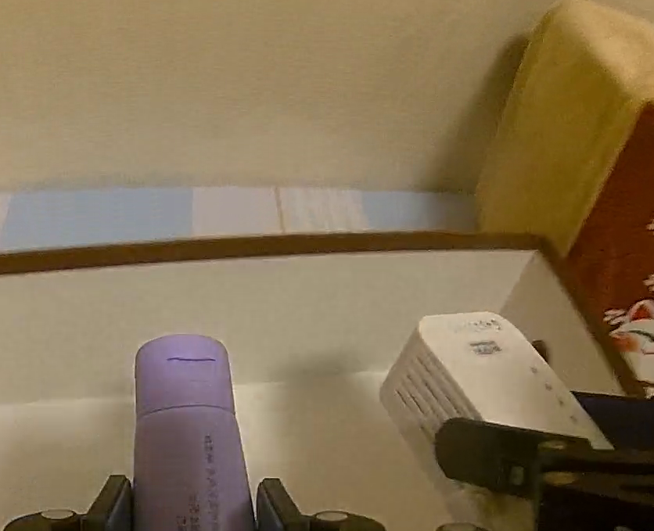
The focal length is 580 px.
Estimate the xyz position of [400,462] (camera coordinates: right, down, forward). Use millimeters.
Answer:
(47, 114, 329)

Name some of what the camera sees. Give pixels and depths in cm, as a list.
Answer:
- open white box (73,313): 25.5 cm
- purple tube (194,470): 13.0 cm

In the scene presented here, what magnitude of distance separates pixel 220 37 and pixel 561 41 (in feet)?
0.79

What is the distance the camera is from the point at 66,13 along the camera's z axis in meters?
0.35

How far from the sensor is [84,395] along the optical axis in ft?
0.99

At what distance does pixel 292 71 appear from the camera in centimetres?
43.5

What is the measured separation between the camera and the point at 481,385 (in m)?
0.18

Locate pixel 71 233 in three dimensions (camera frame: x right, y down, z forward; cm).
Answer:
(-18.7, -2.7, 40.4)

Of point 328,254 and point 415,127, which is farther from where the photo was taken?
point 415,127

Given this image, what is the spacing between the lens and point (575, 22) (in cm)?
36.0

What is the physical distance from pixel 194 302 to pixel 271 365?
7.6 cm

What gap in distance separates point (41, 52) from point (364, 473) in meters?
0.35

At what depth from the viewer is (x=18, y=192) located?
0.42 meters

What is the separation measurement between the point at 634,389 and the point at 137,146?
1.256 feet

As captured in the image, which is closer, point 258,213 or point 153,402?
point 153,402

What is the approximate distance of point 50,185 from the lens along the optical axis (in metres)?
0.43

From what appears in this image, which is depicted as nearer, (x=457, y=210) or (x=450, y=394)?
(x=450, y=394)

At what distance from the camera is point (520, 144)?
41.5 centimetres
